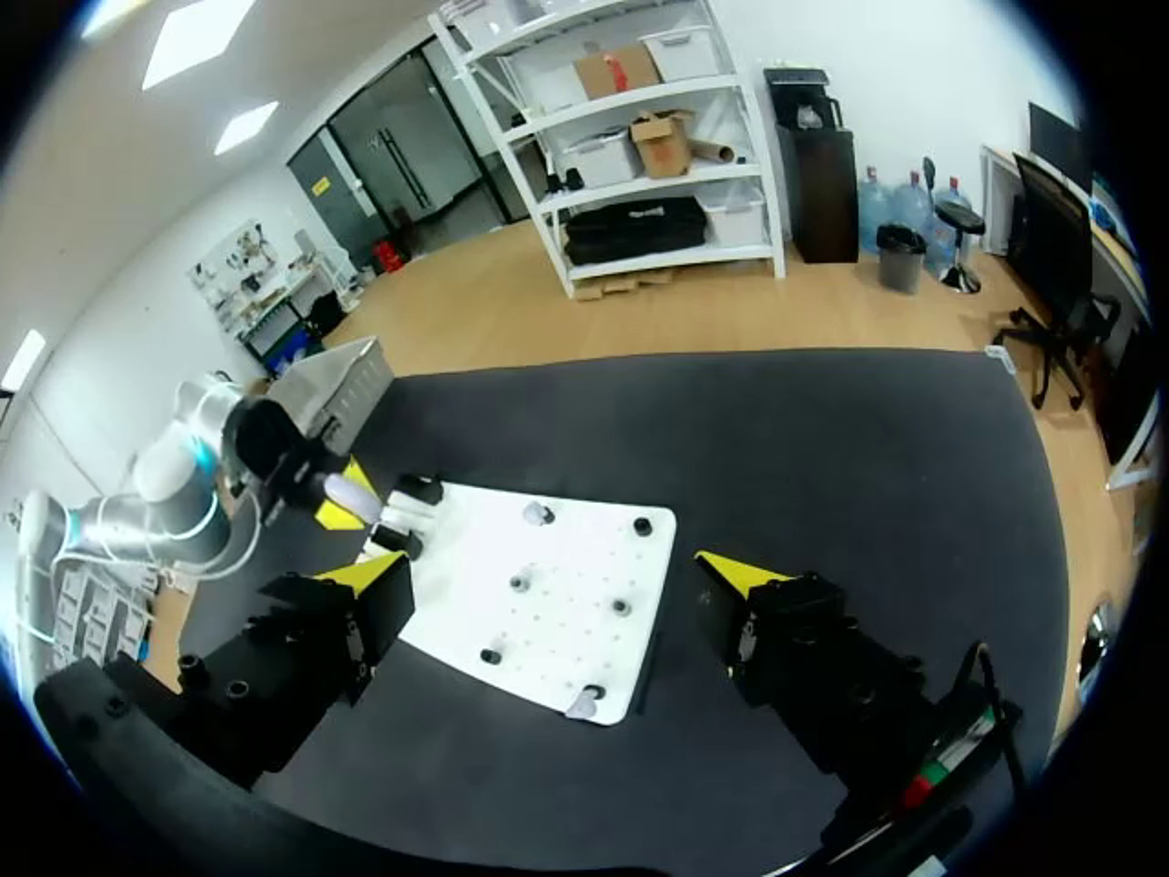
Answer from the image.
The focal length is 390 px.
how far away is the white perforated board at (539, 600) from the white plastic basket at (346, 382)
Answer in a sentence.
The distance from the white plastic basket at (346, 382) to the white perforated board at (539, 600) is 431 mm.
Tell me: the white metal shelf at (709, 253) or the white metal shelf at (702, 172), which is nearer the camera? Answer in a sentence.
Comparing the white metal shelf at (709, 253) and the white metal shelf at (702, 172), the smaller distance from the camera belongs to the white metal shelf at (702, 172).
